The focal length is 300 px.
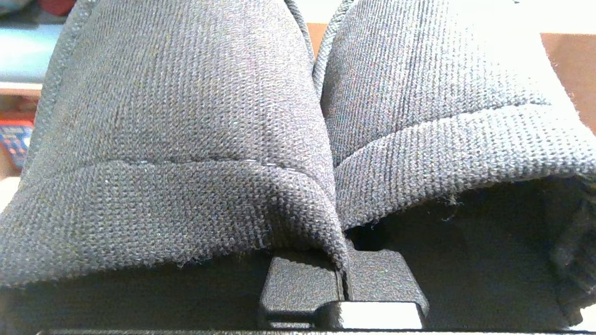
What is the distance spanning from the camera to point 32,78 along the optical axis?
2.432 ft
